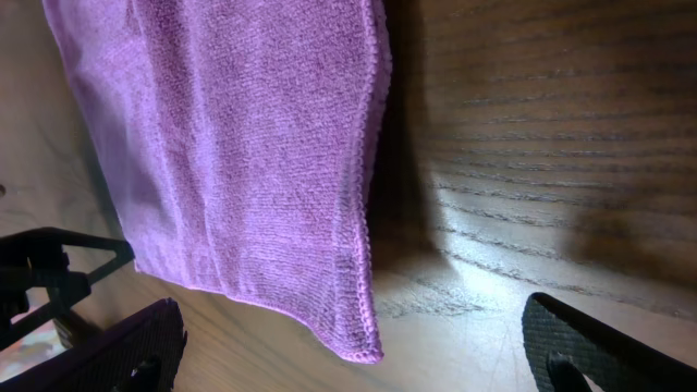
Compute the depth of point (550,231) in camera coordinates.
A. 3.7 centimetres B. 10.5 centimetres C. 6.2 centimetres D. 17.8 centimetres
B. 10.5 centimetres

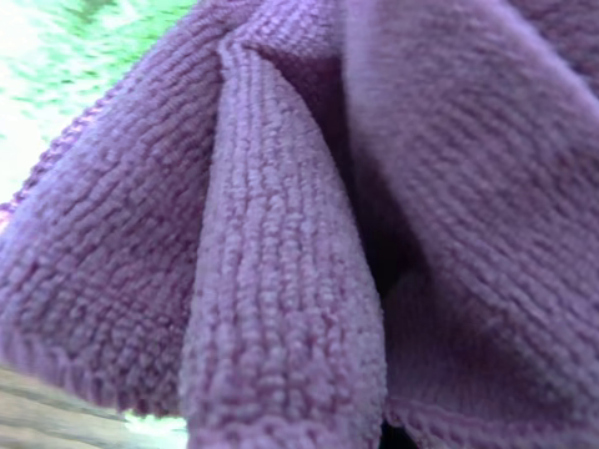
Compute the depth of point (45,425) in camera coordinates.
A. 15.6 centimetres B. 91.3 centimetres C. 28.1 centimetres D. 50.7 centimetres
A. 15.6 centimetres

